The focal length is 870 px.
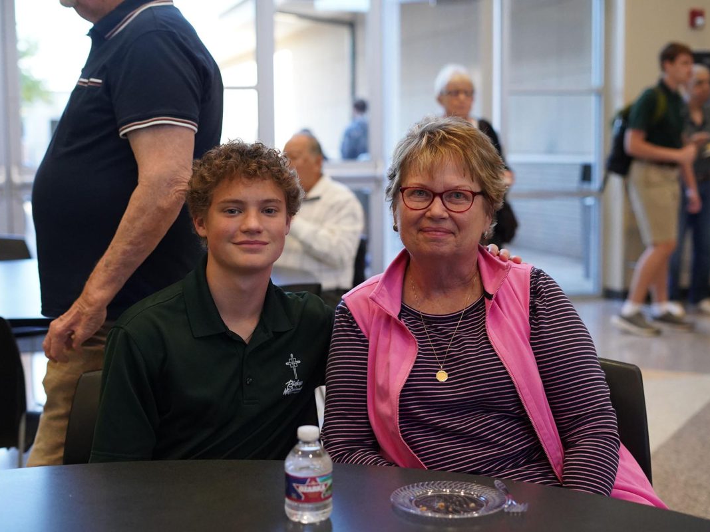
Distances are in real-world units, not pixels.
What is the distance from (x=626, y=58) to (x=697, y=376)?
3042mm

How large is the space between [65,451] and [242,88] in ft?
15.9

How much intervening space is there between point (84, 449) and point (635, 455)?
103 centimetres

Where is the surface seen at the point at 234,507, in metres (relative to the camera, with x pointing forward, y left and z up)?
(1.07, 0.15, -0.30)

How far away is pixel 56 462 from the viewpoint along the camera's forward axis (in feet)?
6.39

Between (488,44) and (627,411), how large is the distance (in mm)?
5581

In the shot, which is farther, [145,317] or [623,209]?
[623,209]

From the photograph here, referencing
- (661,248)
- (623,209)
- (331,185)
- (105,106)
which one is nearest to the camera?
(105,106)

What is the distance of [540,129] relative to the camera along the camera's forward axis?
23.0ft

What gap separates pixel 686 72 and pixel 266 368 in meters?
4.90

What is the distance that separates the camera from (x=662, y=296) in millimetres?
6175

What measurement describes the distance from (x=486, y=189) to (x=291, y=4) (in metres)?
5.10

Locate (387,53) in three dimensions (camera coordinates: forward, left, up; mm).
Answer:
(6544, -245, 1599)

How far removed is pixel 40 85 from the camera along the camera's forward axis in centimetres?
582

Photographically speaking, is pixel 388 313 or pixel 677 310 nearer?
pixel 388 313

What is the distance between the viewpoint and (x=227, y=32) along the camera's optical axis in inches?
240

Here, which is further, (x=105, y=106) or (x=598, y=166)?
(x=598, y=166)

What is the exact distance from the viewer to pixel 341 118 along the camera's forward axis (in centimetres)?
664

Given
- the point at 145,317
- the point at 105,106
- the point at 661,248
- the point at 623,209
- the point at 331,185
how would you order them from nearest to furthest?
the point at 145,317 < the point at 105,106 < the point at 331,185 < the point at 661,248 < the point at 623,209

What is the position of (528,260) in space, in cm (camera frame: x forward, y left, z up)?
(743, -148, 5)

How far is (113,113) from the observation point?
184 cm

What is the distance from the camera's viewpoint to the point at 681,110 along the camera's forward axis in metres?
5.86

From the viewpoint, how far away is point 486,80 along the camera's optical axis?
22.4 feet
